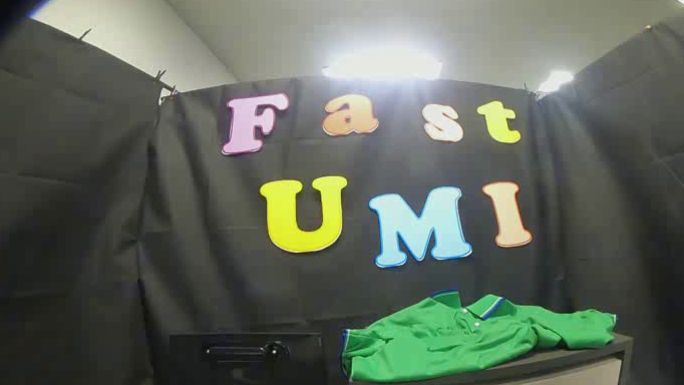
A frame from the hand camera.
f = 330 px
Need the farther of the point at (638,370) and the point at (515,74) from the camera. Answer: The point at (515,74)
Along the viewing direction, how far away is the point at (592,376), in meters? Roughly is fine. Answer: 0.27 m
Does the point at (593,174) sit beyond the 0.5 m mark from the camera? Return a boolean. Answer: True
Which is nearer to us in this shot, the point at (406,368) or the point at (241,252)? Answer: The point at (406,368)
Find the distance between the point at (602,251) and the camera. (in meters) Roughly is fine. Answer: 0.90 m
